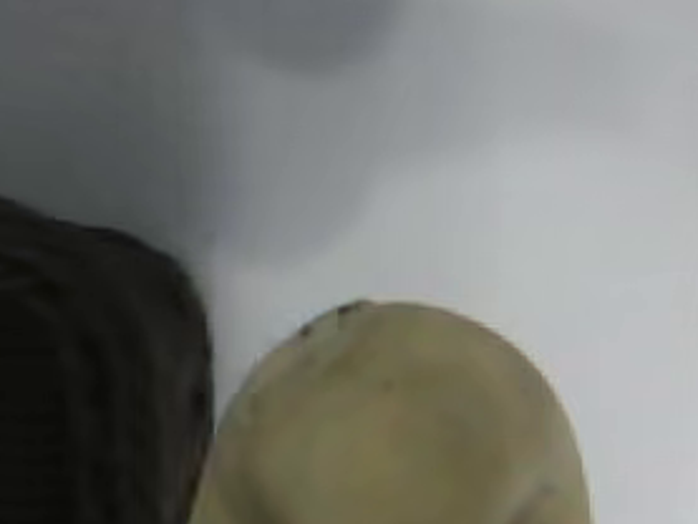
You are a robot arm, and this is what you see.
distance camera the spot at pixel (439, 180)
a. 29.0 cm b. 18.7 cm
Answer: a
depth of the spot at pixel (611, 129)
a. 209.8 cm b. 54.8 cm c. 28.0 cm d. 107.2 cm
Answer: c
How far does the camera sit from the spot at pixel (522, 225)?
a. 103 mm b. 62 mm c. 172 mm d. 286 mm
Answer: d
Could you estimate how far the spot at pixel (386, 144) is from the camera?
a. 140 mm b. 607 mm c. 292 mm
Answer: c
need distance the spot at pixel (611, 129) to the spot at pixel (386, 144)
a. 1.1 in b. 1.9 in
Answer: b
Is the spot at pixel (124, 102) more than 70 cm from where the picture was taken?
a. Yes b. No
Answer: b
